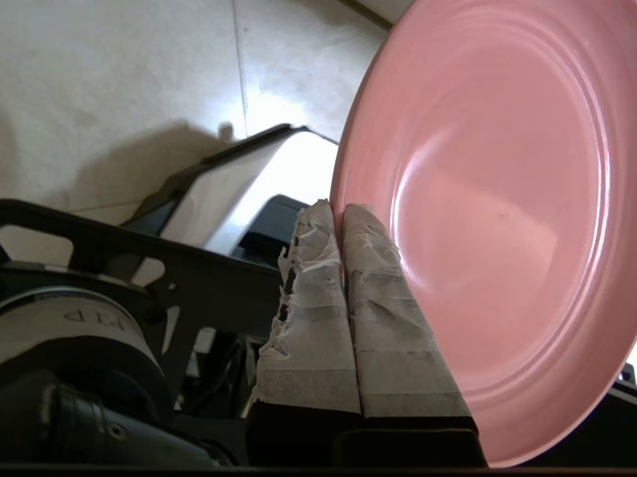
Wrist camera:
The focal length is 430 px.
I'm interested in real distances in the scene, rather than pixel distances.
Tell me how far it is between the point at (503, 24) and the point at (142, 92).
24.0 inches

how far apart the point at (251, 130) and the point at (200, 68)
5.1 inches

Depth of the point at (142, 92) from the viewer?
25.9 inches

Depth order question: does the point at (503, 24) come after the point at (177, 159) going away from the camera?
no

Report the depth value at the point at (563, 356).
8.1 inches

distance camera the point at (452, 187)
7.2 inches

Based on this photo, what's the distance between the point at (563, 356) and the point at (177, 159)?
25.1 inches

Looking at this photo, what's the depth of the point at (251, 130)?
29.9 inches

